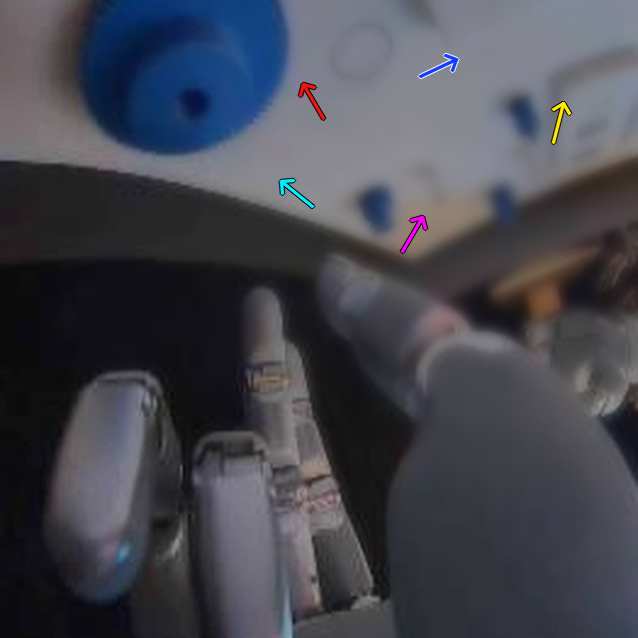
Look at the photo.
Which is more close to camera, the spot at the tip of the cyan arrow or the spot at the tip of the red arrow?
Going with the spot at the tip of the red arrow.
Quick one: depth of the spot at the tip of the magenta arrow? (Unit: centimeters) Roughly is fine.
It's about 27 centimetres away.
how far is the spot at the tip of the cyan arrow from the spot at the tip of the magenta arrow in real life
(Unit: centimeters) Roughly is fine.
Roughly 14 centimetres.
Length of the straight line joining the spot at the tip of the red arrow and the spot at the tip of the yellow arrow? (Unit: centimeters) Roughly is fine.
Close to 14 centimetres.
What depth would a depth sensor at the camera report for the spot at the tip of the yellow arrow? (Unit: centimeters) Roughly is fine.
About 14 centimetres from the camera.
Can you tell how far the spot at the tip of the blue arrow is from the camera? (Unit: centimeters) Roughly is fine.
About 12 centimetres.
